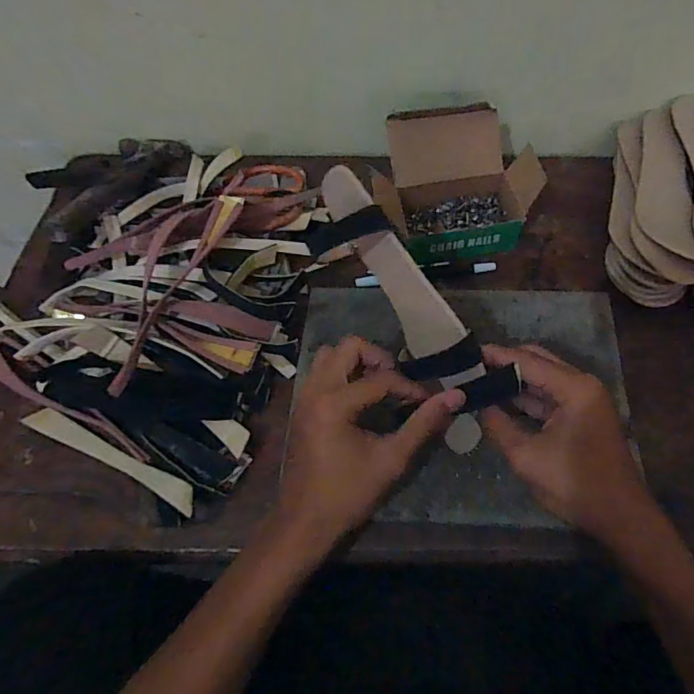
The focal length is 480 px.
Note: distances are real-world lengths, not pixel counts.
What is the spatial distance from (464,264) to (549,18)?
11.70 inches

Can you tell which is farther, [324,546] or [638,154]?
[638,154]

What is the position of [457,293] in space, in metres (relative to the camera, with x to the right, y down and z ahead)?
(0.116, -0.055, 0.482)

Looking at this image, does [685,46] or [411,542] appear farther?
[685,46]

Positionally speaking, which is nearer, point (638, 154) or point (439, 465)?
point (439, 465)

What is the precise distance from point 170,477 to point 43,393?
15.0 centimetres

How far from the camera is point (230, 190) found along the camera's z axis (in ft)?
1.788

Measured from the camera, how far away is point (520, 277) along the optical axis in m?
0.490

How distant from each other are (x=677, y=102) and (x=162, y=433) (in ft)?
2.012

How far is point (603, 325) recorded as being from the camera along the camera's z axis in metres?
0.432

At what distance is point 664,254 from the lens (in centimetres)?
41.1

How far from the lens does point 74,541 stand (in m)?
0.440

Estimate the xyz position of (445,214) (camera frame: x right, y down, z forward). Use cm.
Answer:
(11.1, -14.6, 51.7)

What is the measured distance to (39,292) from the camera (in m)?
0.552

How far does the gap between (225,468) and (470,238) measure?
317mm

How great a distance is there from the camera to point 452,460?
1.279 ft

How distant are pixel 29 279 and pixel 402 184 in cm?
40.8

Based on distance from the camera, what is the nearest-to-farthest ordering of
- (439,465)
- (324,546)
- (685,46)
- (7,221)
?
(324,546), (439,465), (685,46), (7,221)

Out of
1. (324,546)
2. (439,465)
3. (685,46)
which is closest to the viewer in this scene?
(324,546)

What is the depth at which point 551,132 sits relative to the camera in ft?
1.840

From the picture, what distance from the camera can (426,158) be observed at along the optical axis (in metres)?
0.491

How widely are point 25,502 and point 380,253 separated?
367mm

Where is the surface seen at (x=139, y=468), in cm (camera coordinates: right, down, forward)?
(-16.9, 10.0, 44.0)
